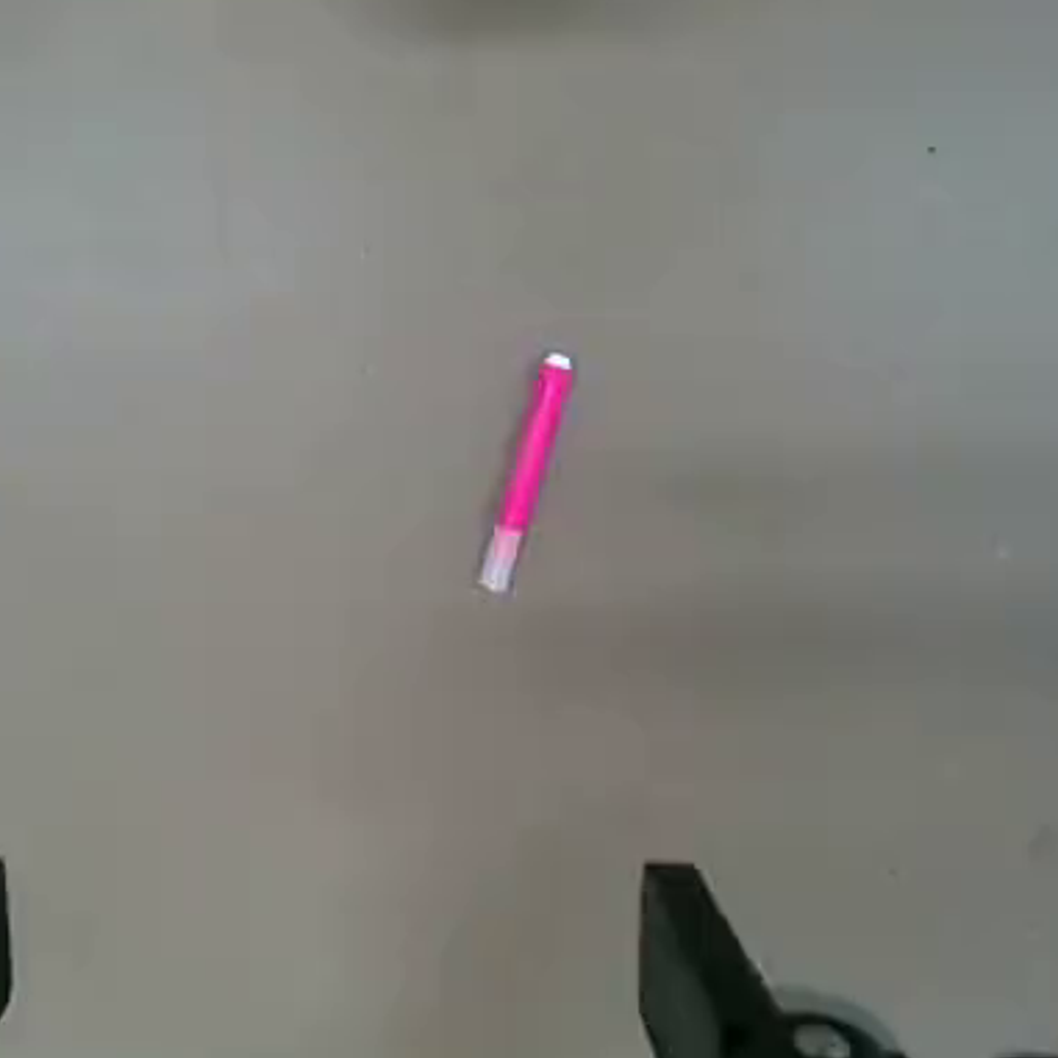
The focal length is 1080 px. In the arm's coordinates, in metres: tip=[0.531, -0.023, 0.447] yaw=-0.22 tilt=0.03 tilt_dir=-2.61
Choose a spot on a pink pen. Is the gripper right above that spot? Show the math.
Pink pen: pixel (523, 473)
Spot straight below the gripper: (403, 503)
Error right in the picture ≈ 0.065 m
Error up in the picture ≈ 0.018 m
Picture right, in the arm's axes = (cos(yaw), sin(yaw)) = (cos(-0.22), sin(-0.22)) = (0.976, -0.218)
Picture up, in the arm's axes = (-sin(yaw), cos(yaw)) = (0.218, 0.976)
Move = error right · picture right + error up · picture up = 0.065 · (0.976, -0.218) + 0.018 · (0.218, 0.976) = (0.067, 0.003) m
New position = tip + move = (0.531, -0.023) + (0.067, 0.003) = (0.598, -0.020) m
Distance to move = √(0.067² + 0.003²) = 0.067 m
Lined up (within 0.02 m)? 0.067 ≥ 0.02, so no
